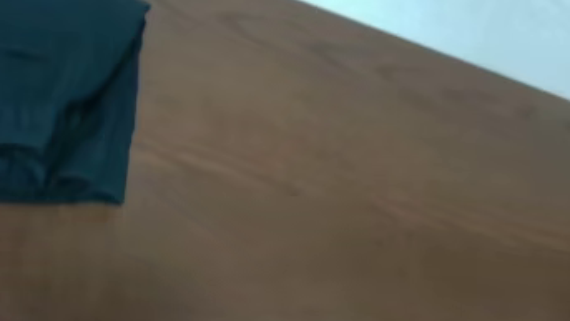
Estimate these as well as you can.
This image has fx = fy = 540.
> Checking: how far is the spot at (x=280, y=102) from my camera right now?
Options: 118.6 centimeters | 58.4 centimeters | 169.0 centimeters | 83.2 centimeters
58.4 centimeters
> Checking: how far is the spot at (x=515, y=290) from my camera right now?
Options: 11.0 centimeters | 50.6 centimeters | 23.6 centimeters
50.6 centimeters
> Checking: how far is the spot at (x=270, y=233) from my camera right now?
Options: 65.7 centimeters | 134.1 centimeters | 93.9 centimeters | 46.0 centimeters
46.0 centimeters
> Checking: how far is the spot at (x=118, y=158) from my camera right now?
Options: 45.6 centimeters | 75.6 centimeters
45.6 centimeters
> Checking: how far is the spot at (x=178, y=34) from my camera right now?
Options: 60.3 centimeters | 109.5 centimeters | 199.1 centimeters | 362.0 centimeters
60.3 centimeters
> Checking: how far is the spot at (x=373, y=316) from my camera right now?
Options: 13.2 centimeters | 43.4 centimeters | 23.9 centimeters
43.4 centimeters
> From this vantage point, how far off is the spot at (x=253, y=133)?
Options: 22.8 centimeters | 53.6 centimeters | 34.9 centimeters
53.6 centimeters
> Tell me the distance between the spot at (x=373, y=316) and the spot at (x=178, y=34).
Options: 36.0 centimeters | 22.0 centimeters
36.0 centimeters
